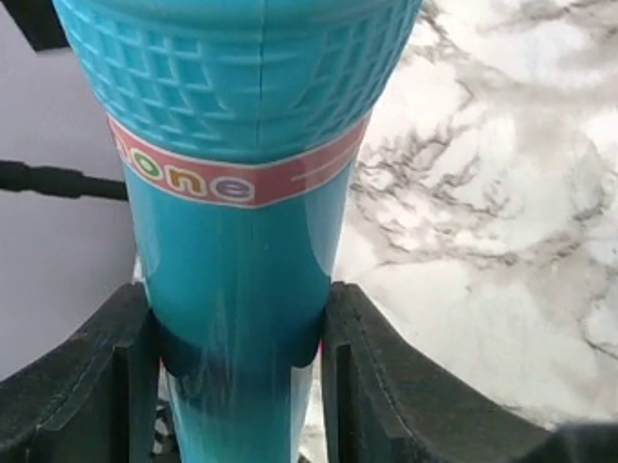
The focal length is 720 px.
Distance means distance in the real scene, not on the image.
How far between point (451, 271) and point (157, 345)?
28.4 centimetres

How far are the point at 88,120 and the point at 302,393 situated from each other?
2.095ft

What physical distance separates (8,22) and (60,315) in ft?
1.011

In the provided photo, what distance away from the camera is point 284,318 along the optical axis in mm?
120

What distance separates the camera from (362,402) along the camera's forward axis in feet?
0.287

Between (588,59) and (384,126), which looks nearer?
(588,59)

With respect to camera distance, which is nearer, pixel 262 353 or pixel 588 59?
pixel 262 353

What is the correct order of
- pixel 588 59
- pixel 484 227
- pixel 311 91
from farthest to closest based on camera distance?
pixel 484 227, pixel 588 59, pixel 311 91

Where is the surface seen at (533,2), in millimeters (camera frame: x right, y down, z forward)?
(115, -118, 368)

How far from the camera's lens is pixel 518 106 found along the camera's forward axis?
0.370m

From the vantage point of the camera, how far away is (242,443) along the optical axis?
154 millimetres

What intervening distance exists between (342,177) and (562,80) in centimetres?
28.2

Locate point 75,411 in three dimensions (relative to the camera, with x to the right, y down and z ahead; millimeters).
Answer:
(-27, 21, 81)

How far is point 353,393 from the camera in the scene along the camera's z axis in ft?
0.311

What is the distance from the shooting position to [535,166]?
358 millimetres

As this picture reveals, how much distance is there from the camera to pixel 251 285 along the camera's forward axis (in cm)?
11.0

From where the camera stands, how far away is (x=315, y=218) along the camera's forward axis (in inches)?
4.13

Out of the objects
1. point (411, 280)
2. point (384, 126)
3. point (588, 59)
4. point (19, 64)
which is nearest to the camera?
point (588, 59)

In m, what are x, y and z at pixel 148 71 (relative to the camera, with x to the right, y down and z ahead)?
(-0.018, -0.018, 0.077)

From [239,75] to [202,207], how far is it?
2.6cm

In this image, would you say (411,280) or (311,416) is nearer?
(411,280)

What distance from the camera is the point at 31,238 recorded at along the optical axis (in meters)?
0.725
